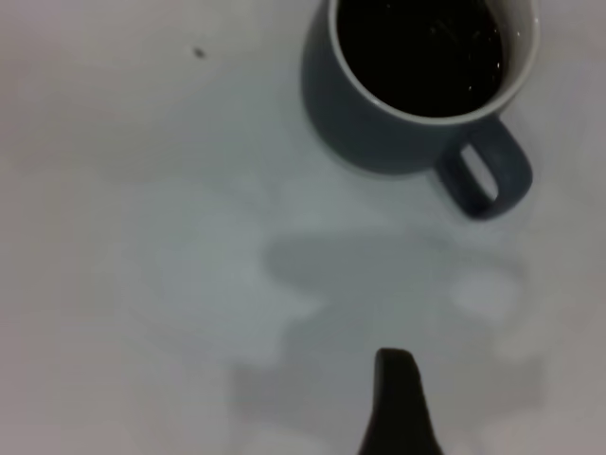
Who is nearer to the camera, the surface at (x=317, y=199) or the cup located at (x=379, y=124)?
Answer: cup located at (x=379, y=124)
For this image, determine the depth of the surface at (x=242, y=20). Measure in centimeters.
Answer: 31.3
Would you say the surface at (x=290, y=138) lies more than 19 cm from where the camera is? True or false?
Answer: True.
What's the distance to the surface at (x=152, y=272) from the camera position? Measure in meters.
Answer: 0.295
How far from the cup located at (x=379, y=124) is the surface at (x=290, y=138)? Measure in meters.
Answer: 0.068
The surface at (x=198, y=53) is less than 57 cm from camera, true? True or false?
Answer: True.
